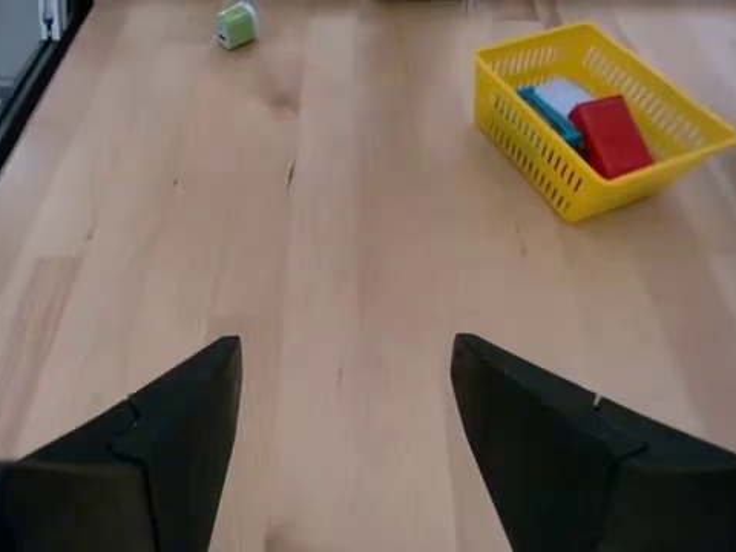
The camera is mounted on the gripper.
In the photo, does the red block at (612, 137) need to be moved right or left to come in line with the stationary gripper?
a. right
b. left
Answer:
b. left
To get to the green block at (235, 25), must the red block at (612, 137) move right or left in the picture?
a. right
b. left
Answer:
b. left
Toward the green block at (235, 25) in the image: is the red block at (612, 137) moved up or down?
a. down
b. up
Answer:
b. up
